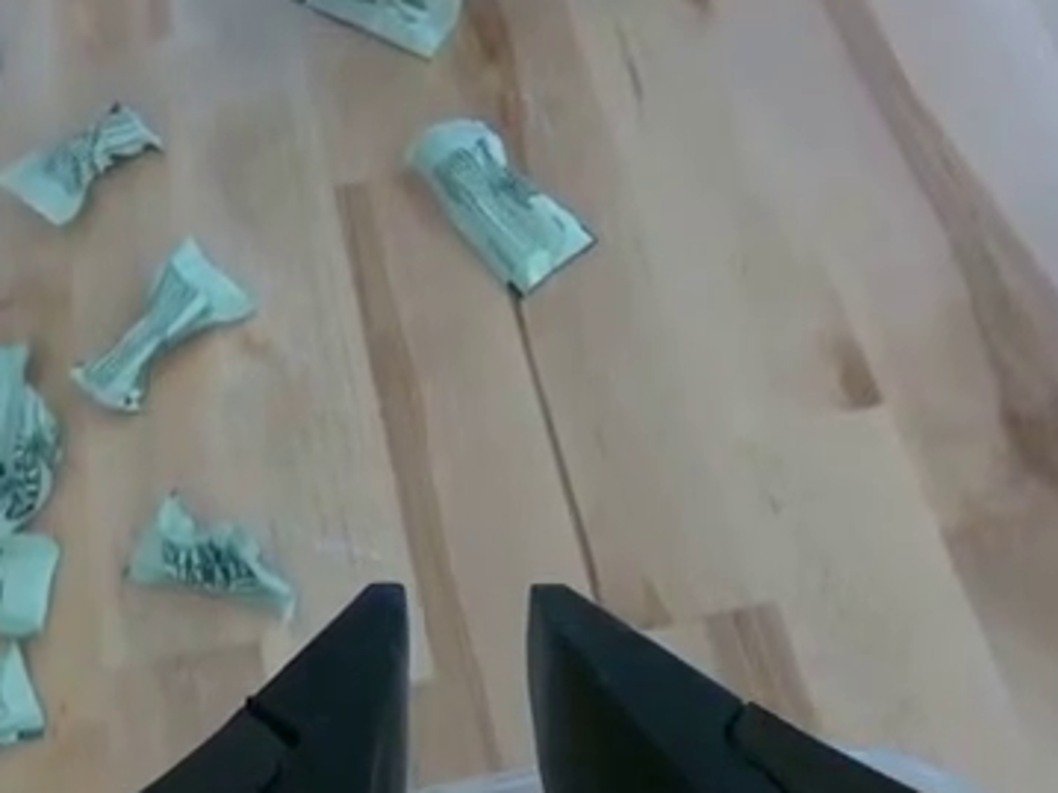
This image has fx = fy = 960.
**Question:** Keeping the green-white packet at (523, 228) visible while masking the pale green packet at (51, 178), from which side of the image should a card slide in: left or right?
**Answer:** Left.

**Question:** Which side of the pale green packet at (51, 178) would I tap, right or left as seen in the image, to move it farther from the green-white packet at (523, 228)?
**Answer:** Right.

